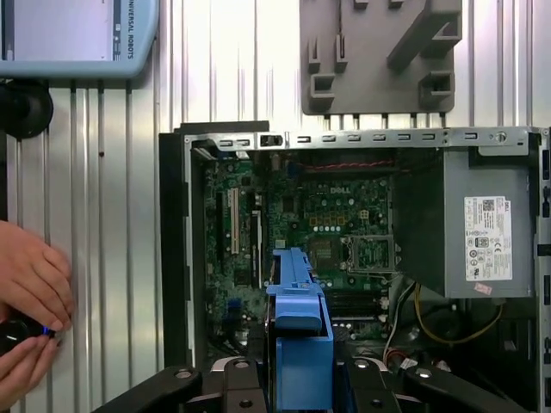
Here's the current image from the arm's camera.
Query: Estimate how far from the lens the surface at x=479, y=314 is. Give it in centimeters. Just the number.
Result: 42.9
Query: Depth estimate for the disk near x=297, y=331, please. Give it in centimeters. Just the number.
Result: 12.9
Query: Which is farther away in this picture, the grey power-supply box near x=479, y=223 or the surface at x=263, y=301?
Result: surface at x=263, y=301
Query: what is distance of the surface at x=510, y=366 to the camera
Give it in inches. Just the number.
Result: 13.6
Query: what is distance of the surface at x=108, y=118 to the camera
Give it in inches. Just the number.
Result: 18.9
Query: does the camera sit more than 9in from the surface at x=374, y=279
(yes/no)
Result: yes
